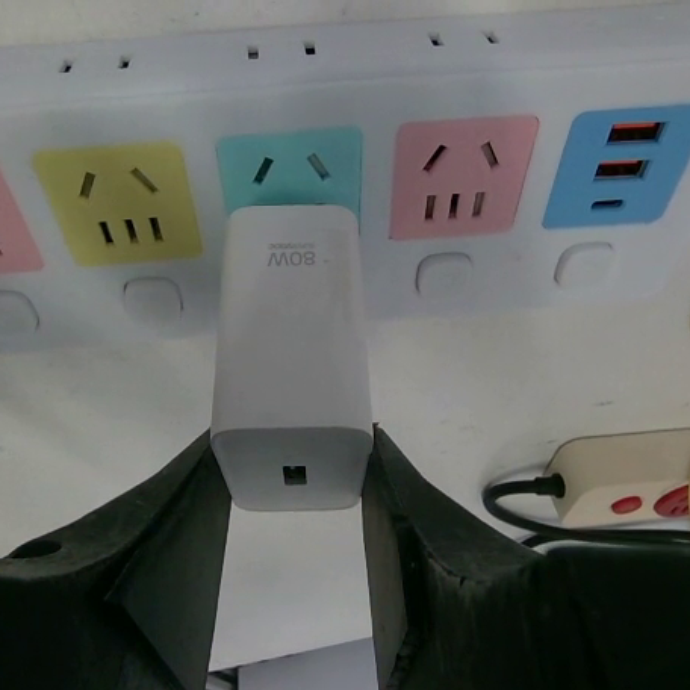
Measure longest side of the charger located at (291,409). In centimetres, please. No need to be exact. Format: JSON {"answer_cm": 7}
Determine whether the charger located at (291,409) is wider than 7 cm. Format: JSON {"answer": false}
Estimate how far the power strip located at (533,158) lies from the charger located at (291,409) in the physical scene. In centimetres, please. No need to be exact. Format: JSON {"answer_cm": 9}
How far away does the charger located at (291,409) sit from the point where this was shot? In centimetres, please. No need to be exact. Format: JSON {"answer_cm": 12}
How far does the power strip located at (533,158) lie from the point of view of this shot? In centimetres, please. No need to be exact. Format: JSON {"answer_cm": 14}
